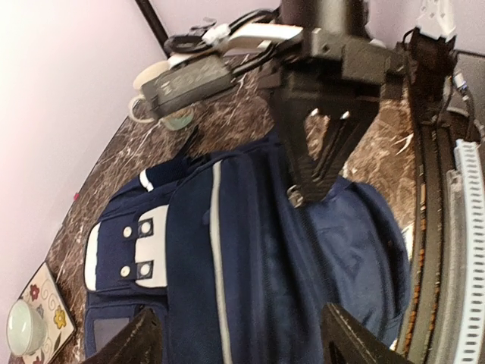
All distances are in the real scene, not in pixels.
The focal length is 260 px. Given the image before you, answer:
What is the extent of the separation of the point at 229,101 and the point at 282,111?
458mm

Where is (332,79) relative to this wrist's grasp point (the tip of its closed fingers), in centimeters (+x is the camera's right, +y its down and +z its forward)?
(5.0, -11.0, 3.4)

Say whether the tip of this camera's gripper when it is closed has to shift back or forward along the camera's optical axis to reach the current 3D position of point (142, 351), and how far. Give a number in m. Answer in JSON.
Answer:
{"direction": "back", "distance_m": 0.026}

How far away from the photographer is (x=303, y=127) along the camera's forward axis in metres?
0.143

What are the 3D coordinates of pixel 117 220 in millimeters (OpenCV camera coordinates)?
(-187, 59, 378)

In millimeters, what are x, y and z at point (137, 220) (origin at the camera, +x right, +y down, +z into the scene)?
(-145, 55, 364)

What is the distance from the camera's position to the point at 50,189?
0.531 meters

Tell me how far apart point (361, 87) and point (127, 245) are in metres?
0.343

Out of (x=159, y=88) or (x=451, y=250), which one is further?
(x=451, y=250)

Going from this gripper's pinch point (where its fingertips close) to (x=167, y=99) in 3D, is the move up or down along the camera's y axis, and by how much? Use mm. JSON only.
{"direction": "up", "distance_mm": 98}

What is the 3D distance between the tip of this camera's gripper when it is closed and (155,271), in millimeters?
243

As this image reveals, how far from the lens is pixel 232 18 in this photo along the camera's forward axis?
65.9 centimetres

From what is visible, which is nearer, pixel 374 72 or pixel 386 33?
pixel 374 72

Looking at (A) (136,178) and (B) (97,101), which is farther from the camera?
(B) (97,101)

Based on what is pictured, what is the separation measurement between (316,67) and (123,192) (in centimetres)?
36.9

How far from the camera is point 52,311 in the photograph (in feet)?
1.299

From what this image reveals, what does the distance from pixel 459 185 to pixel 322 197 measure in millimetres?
312

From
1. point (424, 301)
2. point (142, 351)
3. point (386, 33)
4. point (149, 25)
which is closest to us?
point (142, 351)

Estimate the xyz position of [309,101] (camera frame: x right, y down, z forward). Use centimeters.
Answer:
(4.0, -4.4, 13.4)

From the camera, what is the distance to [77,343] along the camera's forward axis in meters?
0.356

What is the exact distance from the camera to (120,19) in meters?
0.618

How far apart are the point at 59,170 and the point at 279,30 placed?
63.6cm

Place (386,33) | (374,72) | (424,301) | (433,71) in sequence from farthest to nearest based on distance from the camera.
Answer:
(386,33) → (433,71) → (424,301) → (374,72)

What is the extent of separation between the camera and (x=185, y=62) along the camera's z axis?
126 mm

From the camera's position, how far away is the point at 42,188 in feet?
1.675

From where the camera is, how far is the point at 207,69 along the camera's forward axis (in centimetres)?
12.6

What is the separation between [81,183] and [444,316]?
2.620ft
